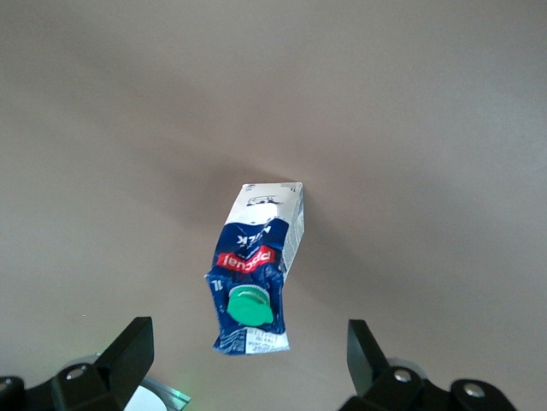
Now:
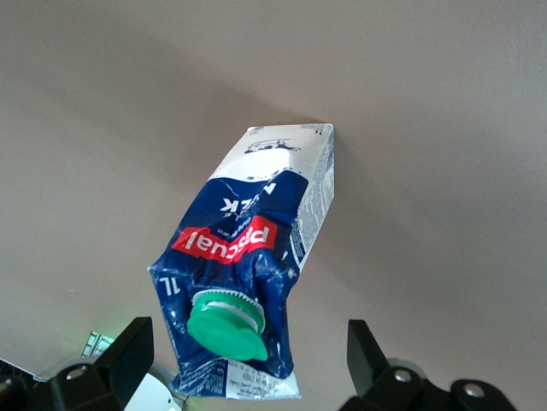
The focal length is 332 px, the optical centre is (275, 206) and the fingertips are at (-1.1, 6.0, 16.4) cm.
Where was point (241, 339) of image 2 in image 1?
[259, 311]
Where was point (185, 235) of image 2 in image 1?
[221, 257]
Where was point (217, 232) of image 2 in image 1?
[238, 255]
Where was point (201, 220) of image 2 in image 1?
[227, 249]
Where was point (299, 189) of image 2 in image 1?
[284, 229]
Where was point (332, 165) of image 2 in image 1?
[302, 210]
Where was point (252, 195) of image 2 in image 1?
[255, 233]
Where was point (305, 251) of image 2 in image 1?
[286, 269]
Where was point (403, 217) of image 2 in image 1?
[353, 245]
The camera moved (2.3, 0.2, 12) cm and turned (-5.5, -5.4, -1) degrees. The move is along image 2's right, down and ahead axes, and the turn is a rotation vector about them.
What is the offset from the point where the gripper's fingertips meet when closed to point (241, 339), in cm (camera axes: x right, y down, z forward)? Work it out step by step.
Match in image 1: (259, 311)
Lens distortion: small
With the camera's turn undone = (259, 311) rotated by (5.5, 5.4, 1) degrees = (289, 277)
Disparity in y = 277 - 339 = -62 px
Pixels from centre = 277 - 206 = 71 px
Depth = (focal length * move down - pixels from centre * move ahead) / disparity = (332 * 0.2 - 71 * 12) / (-62) = (66.4 - 852) / (-62) = -785.6 / (-62) = 12.7 cm
Right of the camera = (x - centre x) * depth / focal length = (241 - 275) * 12.7 / 332 = -1.3 cm
Down from the camera = (y - centre y) * depth / focal length = (339 - 206) * 12.7 / 332 = 5.1 cm
Offset = (right, down, depth) - fingertips = (-1.3, 5.1, 12.7) - (-1.1, 6.0, 16.4) = (-0.2, -0.9, -3.7) cm
Between the fingers? maybe
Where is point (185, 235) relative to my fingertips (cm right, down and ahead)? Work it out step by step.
Match in image 1: (221, 257)
Lens distortion: small
With the camera's turn undone = (221, 257) rotated by (5.5, 5.4, 1) degrees = (253, 224)
Disparity in x = 253 - 185 = 68 px
Pixels from centre = 253 - 275 = -22 px
Depth = (focal length * move right - pixels from centre * move ahead) / disparity = (332 * 2.3 - (-22) * 12) / 68 = (763.6 - (-264)) / 68 = 1027.6 / 68 = 15.1 cm
Right of the camera = (x - centre x) * depth / focal length = (185 - 275) * 15.1 / 332 = -4.1 cm
Down from the camera = (y - centre y) * depth / focal length = (235 - 206) * 15.1 / 332 = 1.3 cm
Offset = (right, down, depth) - fingertips = (-4.1, 1.3, 15.1) - (-1.1, 6.0, 16.4) = (-3.0, -4.7, -1.3) cm
Between the fingers? no
